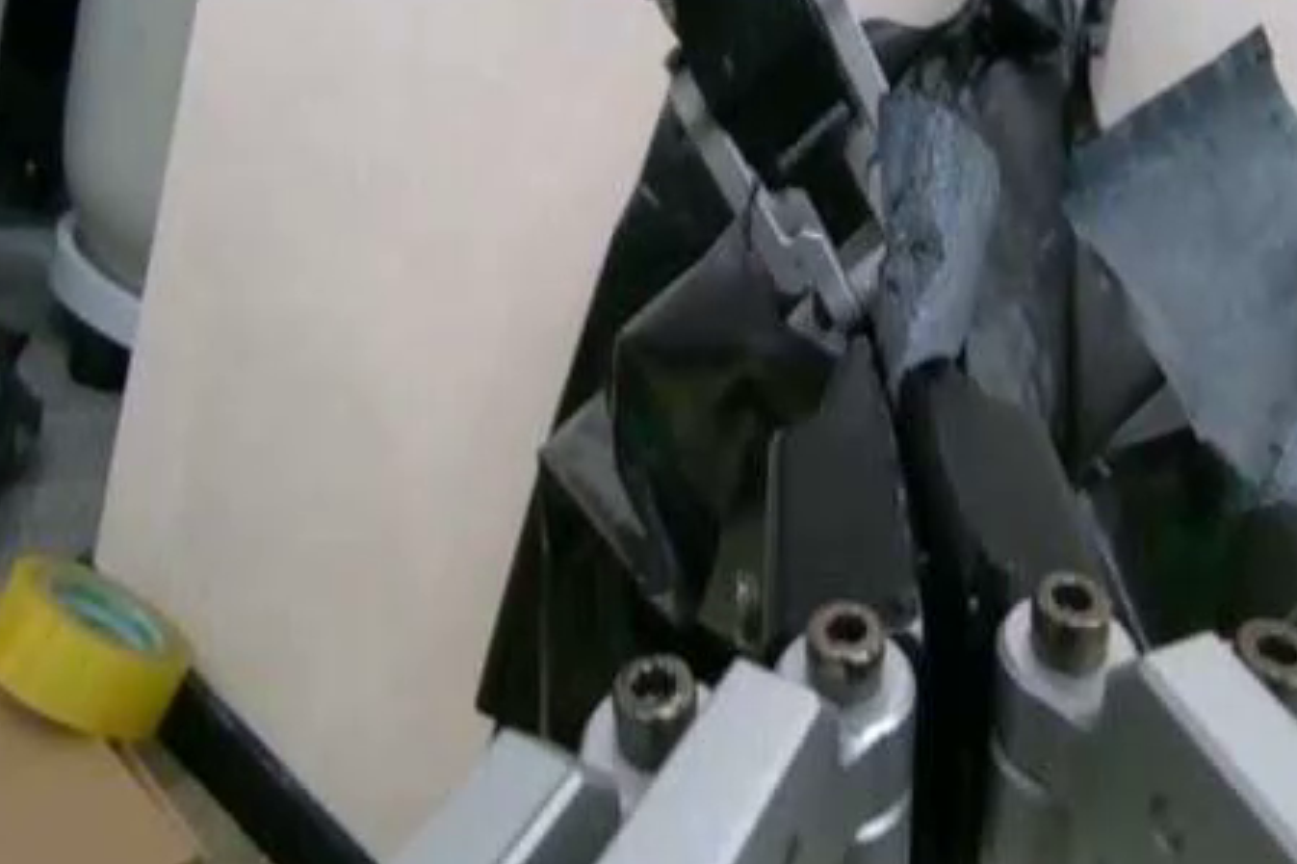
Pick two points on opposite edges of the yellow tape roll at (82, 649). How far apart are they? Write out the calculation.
Actual span ≈ 10.6 cm
Edge pixels: (45, 717), (119, 583)
Span in the image = sqrt((119 - 45)^2 + (717 - 583)^2) = 153 px
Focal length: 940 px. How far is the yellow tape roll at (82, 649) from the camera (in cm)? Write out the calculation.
Depth = focal length * actual span / span in the image = 940 * 10.6 / 153 = 65.1 cm
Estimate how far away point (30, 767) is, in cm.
58.1
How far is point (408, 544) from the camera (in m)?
0.627
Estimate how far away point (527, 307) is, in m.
0.584
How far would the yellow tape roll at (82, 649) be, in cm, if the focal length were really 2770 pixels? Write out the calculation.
Depth = focal length * actual span / span in the image = 2770 * 10.6 / 153 = 191.9 cm
